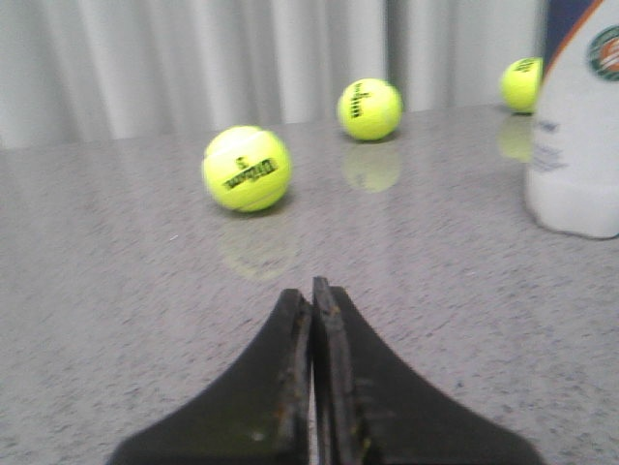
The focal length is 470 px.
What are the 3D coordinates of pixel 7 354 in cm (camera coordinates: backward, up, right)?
(-24.8, -7.4, -15.7)

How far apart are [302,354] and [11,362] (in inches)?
8.50

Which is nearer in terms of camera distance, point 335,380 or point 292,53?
point 335,380

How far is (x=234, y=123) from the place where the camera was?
0.654 m

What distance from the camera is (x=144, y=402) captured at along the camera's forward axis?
0.689ft

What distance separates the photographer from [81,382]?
0.225 meters

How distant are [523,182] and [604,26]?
0.164 m

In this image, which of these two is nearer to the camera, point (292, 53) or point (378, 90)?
point (378, 90)

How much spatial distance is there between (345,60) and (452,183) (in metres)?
0.306

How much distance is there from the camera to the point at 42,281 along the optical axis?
0.314m

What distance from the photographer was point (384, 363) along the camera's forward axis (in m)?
0.082

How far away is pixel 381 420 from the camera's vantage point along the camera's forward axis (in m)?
0.065

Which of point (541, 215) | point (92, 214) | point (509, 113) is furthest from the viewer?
point (509, 113)

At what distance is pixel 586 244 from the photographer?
29.7 centimetres

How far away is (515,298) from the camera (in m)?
0.256

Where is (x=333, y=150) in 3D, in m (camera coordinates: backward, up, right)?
(-0.527, 0.067, 0.025)

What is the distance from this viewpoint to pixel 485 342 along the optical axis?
22.7cm

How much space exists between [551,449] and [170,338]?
0.178 metres

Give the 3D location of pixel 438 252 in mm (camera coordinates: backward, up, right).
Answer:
(-306, -27, 83)

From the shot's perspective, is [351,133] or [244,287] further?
[351,133]

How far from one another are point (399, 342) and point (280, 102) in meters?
0.483

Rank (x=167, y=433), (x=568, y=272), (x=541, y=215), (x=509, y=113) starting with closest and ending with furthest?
(x=167, y=433)
(x=568, y=272)
(x=541, y=215)
(x=509, y=113)

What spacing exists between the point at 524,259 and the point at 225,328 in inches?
7.17
